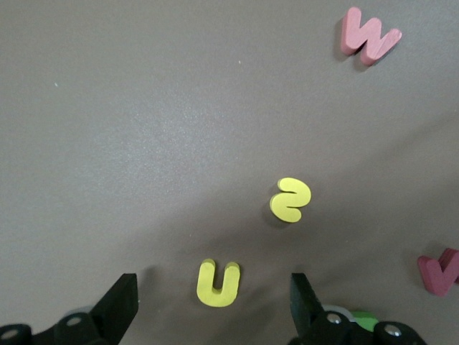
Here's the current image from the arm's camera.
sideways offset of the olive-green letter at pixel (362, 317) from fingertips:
Right by 86 millimeters.
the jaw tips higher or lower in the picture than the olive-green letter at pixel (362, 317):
Higher.
